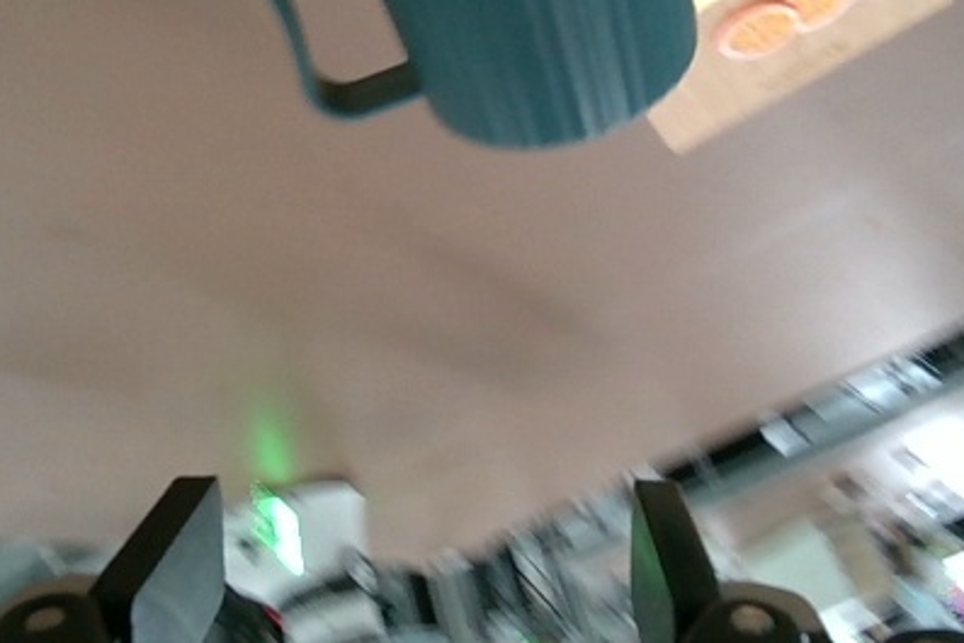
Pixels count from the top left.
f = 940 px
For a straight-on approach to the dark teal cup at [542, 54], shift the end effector 0.9 inches right and 3.5 inches up.
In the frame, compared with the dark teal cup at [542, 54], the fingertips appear lower.
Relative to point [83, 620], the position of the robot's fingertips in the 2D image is higher.
